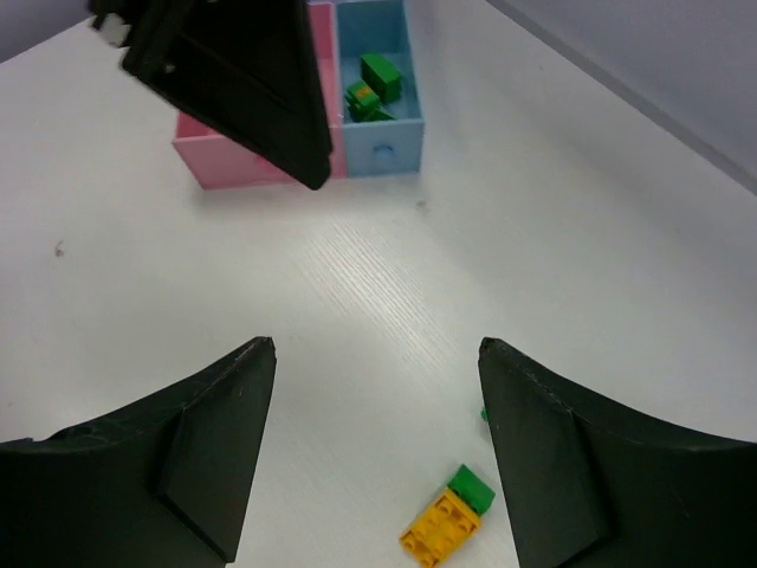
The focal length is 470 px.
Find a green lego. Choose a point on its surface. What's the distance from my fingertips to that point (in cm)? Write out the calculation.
Where the fingertips would meet: at (374, 347), depth: about 14.9 cm
Green lego: at (466, 485), depth: about 32.6 cm
Ahead = object depth - fingertip depth = 32.6 - 14.9 = 17.7 cm
Right of the fingertips: about 6.5 cm
Down from the fingertips: about 12.2 cm
Distance = sqrt(ahead^2 + right^2 + down^2) = sqrt(17.7^2 + 6.5^2 + 12.2^2) = 22.5 cm
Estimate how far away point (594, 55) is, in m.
0.535
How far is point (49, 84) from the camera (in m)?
0.535
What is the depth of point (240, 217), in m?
0.457
